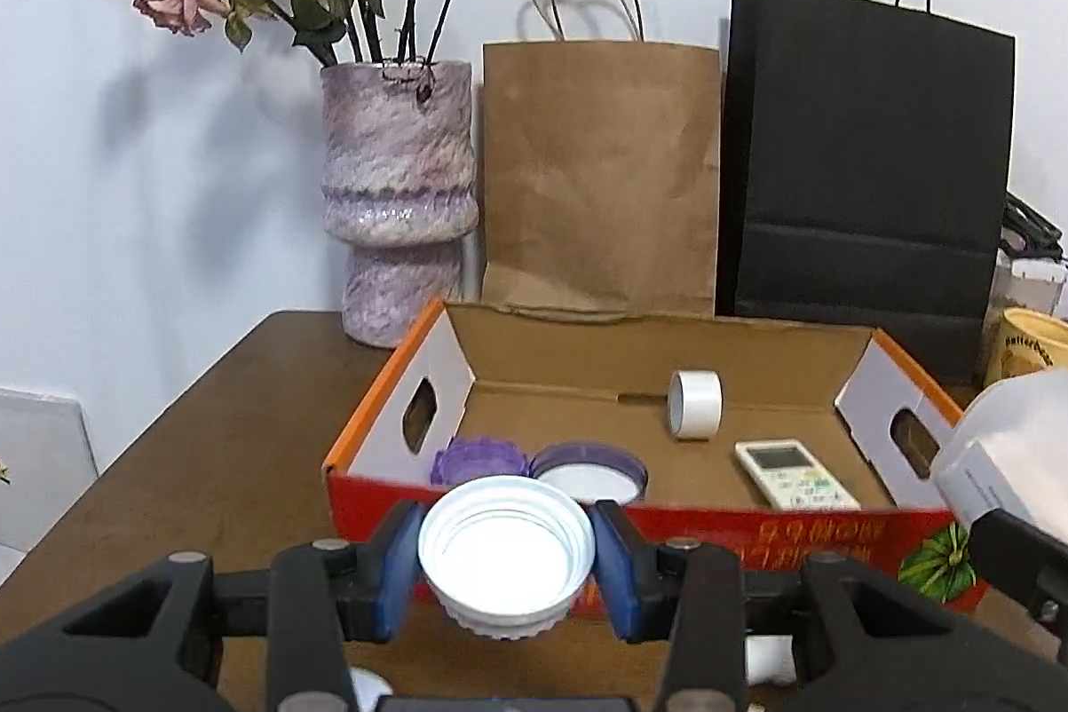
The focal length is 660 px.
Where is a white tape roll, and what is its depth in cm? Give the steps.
Location: (692, 399)
Edge pixels: (694, 370), (694, 439)
Span in the image = 439 − 370 = 69 px
True span ≈ 4.5 cm
Distance from the camera = focal length × true span / span in the image = 660 × 4.5 / 69 = 43.0 cm
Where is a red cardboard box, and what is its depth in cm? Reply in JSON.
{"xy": [470, 371], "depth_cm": 49.3}
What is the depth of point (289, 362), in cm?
54.3
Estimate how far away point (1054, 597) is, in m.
0.101
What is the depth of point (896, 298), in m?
0.504
